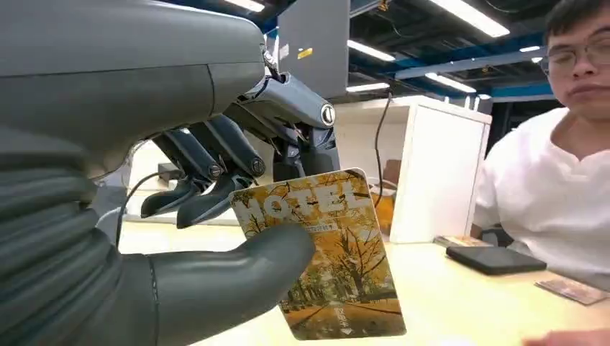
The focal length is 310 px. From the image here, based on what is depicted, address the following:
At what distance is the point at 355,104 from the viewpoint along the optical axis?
645 mm
